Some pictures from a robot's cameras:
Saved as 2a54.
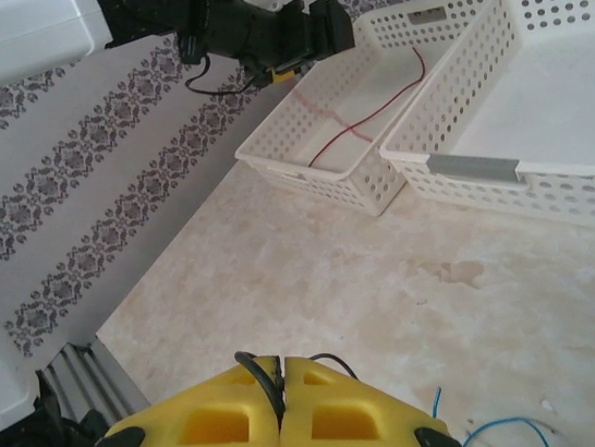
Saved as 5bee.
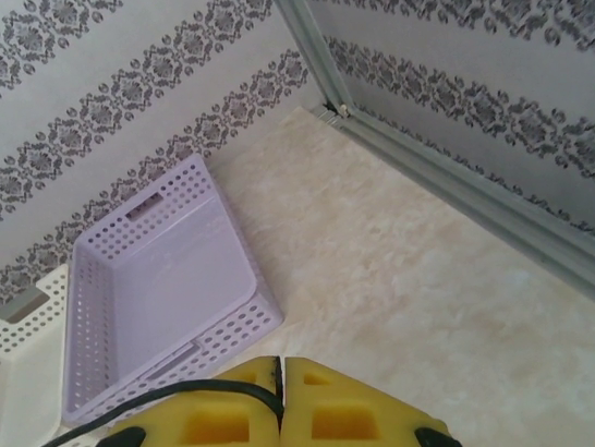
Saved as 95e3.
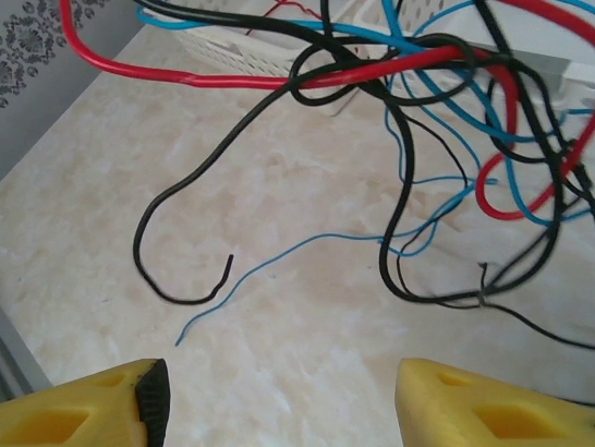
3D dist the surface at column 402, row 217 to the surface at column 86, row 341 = 10.9 inches
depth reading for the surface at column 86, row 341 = 14.0 inches
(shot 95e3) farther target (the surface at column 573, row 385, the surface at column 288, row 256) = The surface at column 288, row 256
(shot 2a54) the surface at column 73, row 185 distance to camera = 27.5 inches
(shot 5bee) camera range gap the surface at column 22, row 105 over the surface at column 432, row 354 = 7.7 inches
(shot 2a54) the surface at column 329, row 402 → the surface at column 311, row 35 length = 17.1 inches
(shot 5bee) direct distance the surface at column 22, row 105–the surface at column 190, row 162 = 9.9 inches
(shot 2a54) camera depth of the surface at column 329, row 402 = 2.8 inches
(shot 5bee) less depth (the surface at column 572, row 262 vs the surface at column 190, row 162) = The surface at column 572, row 262
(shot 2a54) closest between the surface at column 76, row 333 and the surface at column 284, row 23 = The surface at column 284, row 23
